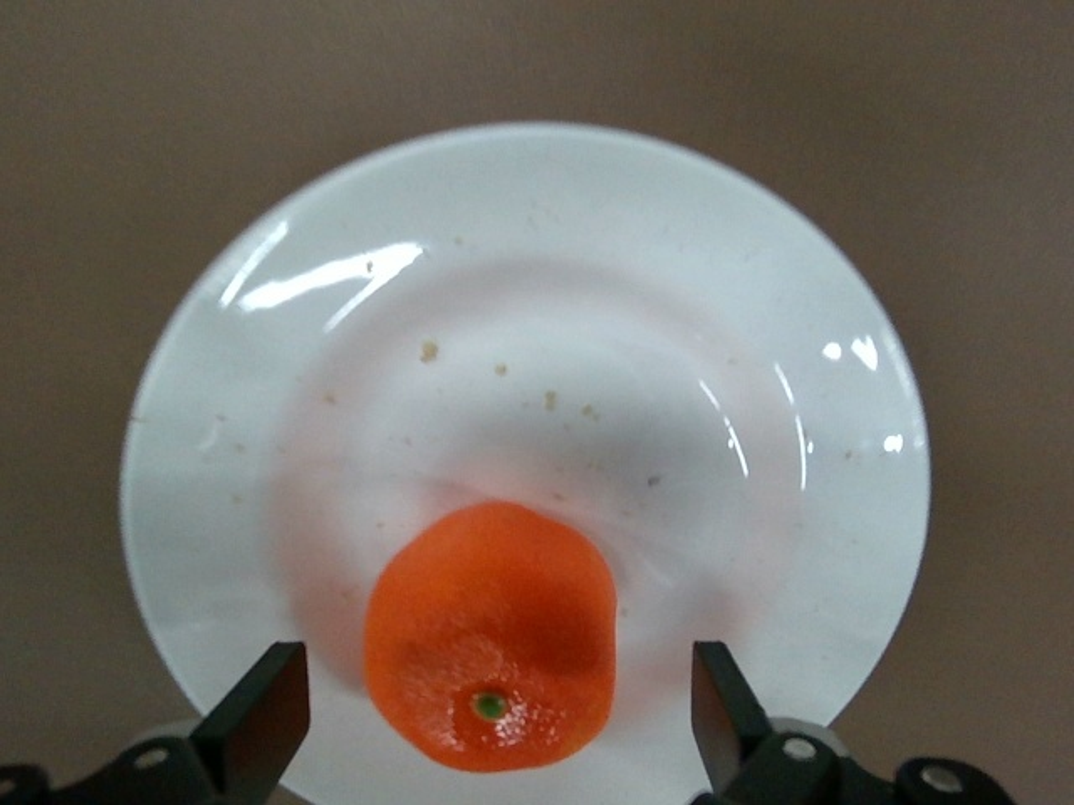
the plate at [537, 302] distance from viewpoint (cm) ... 18
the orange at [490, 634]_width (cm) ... 6
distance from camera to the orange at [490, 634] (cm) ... 15
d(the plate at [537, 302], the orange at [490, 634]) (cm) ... 9
